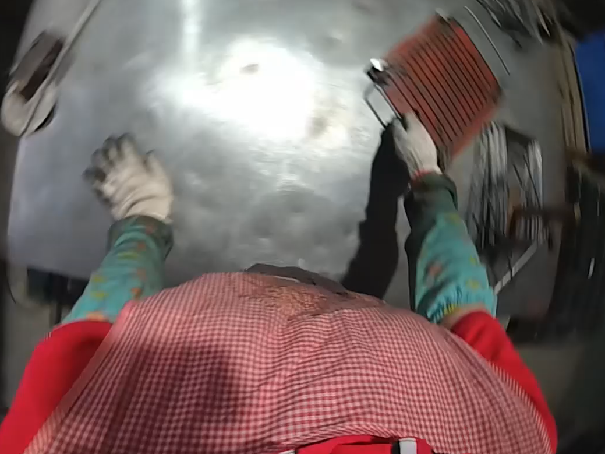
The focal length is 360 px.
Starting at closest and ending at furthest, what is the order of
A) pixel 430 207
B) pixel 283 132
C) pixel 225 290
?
pixel 225 290 < pixel 430 207 < pixel 283 132

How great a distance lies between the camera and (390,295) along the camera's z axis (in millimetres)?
673

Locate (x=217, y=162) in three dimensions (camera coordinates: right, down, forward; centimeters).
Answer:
(-13.9, -10.7, 57.4)

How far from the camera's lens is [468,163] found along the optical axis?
0.70 meters

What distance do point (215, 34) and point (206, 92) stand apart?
0.371 feet

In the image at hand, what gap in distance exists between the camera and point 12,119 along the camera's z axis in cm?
46.3

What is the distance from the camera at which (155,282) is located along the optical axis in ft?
1.28

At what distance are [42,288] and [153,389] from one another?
1.27 m

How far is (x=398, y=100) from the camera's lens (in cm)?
63.4

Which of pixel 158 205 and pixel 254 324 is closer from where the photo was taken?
pixel 254 324

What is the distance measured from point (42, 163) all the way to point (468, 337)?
660 millimetres

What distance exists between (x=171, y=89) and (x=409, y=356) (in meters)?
0.53

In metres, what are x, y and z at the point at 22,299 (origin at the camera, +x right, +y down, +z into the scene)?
(-1.056, 0.326, 1.069)

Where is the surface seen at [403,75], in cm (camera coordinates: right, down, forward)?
(21.3, -27.9, 63.8)

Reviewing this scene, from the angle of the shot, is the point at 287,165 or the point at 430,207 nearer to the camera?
the point at 430,207

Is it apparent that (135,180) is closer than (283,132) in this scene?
Yes

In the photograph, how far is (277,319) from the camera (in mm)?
268

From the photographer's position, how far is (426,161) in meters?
0.53

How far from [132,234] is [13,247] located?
318 mm

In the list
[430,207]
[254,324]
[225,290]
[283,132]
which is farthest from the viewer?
[283,132]

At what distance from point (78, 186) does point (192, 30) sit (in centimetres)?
34.4

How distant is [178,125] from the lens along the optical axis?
0.55 meters

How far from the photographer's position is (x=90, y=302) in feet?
0.98
